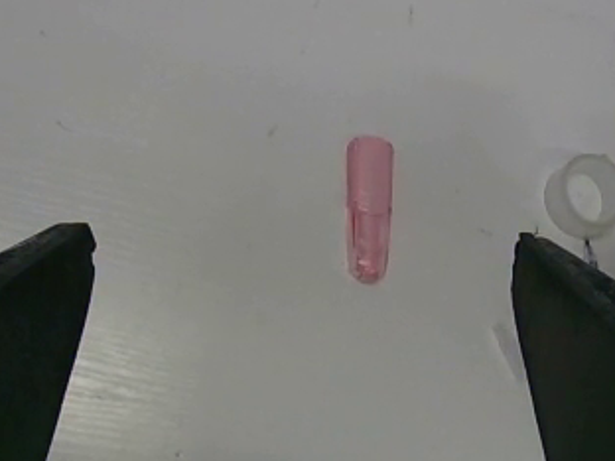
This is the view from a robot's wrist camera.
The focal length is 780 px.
Less than 700 mm between the lens and the point at (176, 166)? (yes/no)

Yes.

how far apart the point at (176, 166) and the point at (489, 119)
I need it in millimeters. No need to be exact. Tell me briefly.

Looks like 204 mm.

Not the pixel distance, the real one: how far is the point at (507, 148) from the point at (290, 263) in millimeters? No need to be exact. Tell me briefly.

I'd say 166 mm.

What's the camera's distance to the point at (515, 239) in millimeters? No need to be exact. Tell me briefly.

The point at (515, 239) sits about 474 mm away.

How far is the point at (515, 239) to the point at (198, 134) in millimeters? No need to be exact. Tell me briefly.

Around 202 mm.

Work out how far the point at (166, 12) is from the camera's viewpoint. I need it in millimeters. No need to be exact. Tell me briefly.

453 mm, roughly.

Depth of the point at (507, 148) from the viewer in millimeters? No need to be exact. Tell me briefly.

That's 491 mm.

please estimate depth for the point at (198, 134)
I need it in millimeters. No need to be exact. Tell me briefly.

Somewhere near 437 mm.

